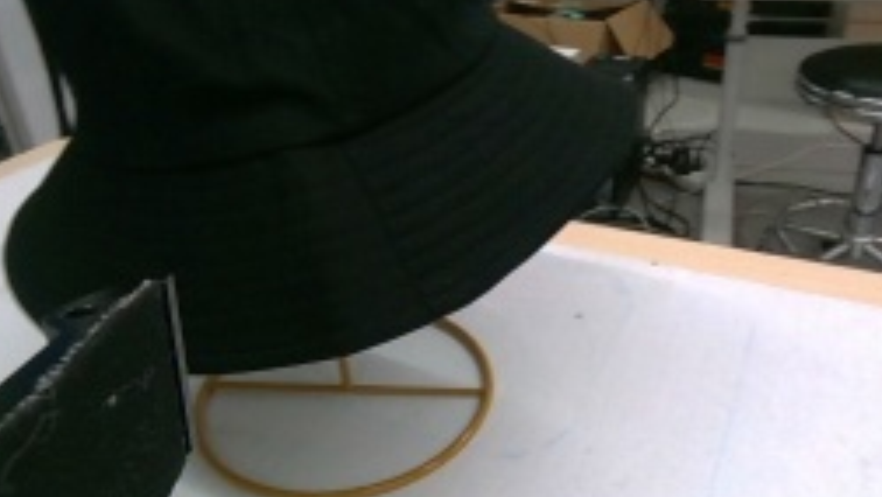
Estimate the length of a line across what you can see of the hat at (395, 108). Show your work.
Actual size ~ 19.4 cm
Edge pixels: (78, 108), (635, 108)
Apparent size = 635 - 78 = 557 px
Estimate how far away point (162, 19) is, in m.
0.22
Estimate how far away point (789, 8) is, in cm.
242.8
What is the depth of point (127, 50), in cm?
22.5
